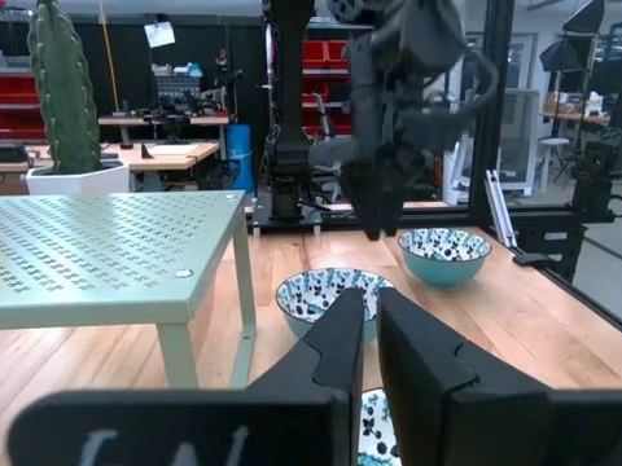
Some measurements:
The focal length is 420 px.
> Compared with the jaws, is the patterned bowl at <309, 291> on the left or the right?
Left.
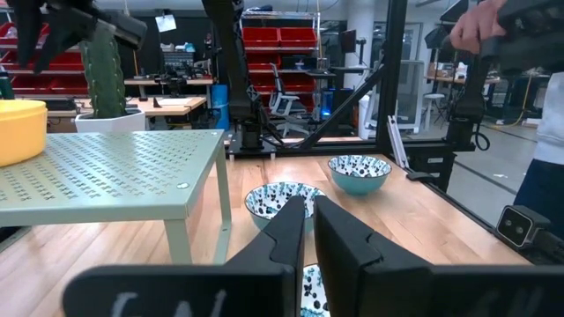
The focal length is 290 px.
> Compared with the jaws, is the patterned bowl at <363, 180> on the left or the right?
Right.
